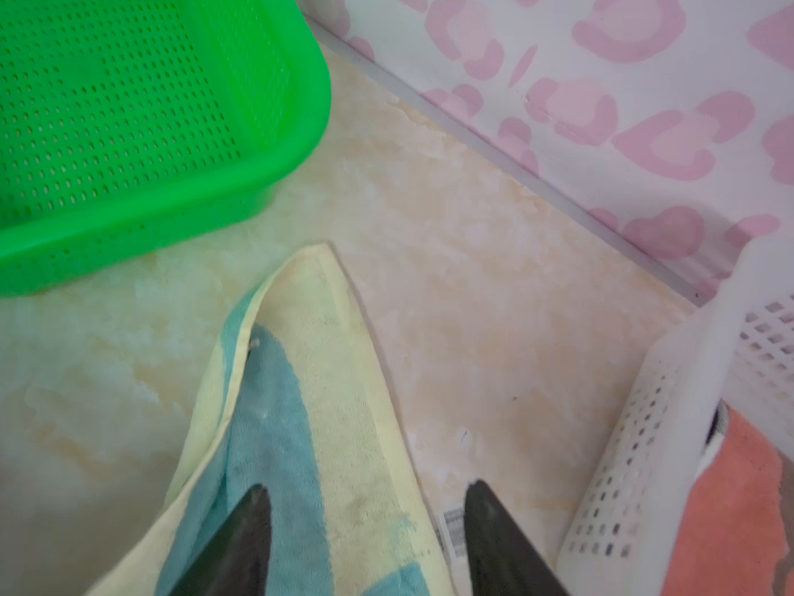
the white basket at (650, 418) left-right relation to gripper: right
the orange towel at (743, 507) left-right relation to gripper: right
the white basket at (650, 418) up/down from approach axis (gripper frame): down by 9 cm
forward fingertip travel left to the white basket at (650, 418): 11 cm
